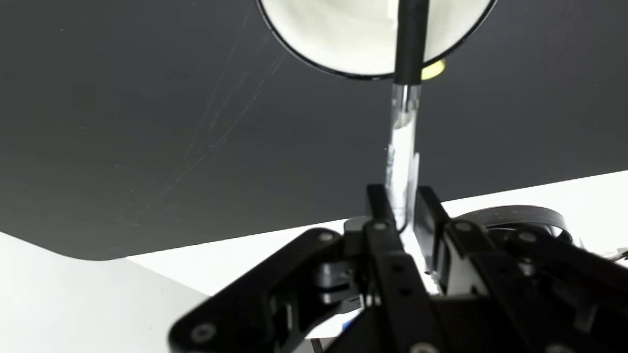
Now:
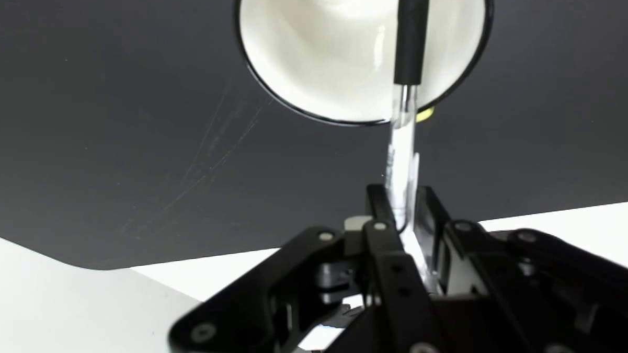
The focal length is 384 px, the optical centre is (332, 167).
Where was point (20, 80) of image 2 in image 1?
[13, 54]
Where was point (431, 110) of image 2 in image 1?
[436, 76]
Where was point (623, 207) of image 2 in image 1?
[622, 176]
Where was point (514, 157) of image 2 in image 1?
[518, 125]
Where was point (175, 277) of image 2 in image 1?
[174, 267]
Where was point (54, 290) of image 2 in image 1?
[51, 282]
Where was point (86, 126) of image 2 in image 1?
[82, 104]
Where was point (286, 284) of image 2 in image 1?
on the gripper
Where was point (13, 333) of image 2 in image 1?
[11, 327]
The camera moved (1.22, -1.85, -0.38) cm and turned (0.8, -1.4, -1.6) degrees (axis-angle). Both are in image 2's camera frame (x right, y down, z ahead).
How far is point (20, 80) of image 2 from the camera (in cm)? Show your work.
Same point in image 1: (13, 54)
Lens distortion: small
With the camera's turn undone = (13, 54) rotated by (-0.8, 1.4, 1.6) degrees = (33, 53)
Shift in y = 53 - 80 = -27 px
Pixels from centre = 53 - 167 = -114 px
Depth = (focal length · move down - pixels from centre · move ahead) / shift = (384 · (-1.85) - (-114) · (-0.38)) / (-27) = (-710.4 - 43.32) / (-27) = -753.72 / (-27) = 27.9 cm
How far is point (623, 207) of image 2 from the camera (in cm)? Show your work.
Same point in image 1: (622, 176)
Lens distortion: small
With the camera's turn undone = (622, 176) rotated by (-0.8, 1.4, 1.6) degrees = (637, 190)
Shift in y = 190 - 207 = -17 px
Pixels from centre = 190 - 167 = 23 px
Depth = (focal length · move down - pixels from centre · move ahead) / shift = (384 · (-1.85) - 23 · (-0.38)) / (-17) = (-710.4 - (-8.74)) / (-17) = -701.66 / (-17) = 41.3 cm
